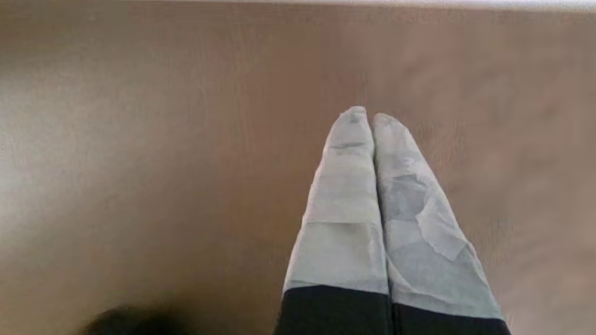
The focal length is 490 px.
Need the farther of point (147, 89) and point (25, 213) from the camera.
I think point (25, 213).
Compare the depth of point (190, 191) and point (417, 65). Which is farther?
That would be point (190, 191).
depth check: point (537, 266) beyond point (241, 187)?
no
Find the depth of point (526, 179).
About 350 millimeters.
